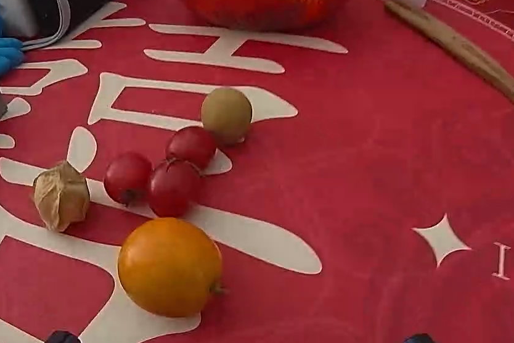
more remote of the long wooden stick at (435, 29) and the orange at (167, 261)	The long wooden stick
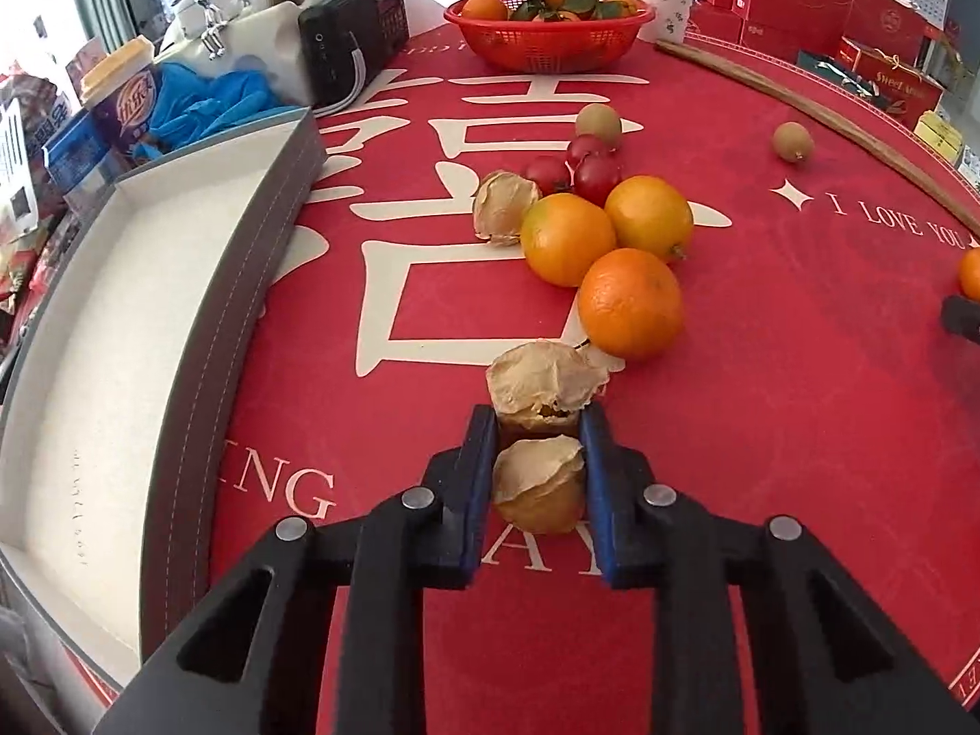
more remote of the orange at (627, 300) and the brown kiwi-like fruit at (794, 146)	The brown kiwi-like fruit
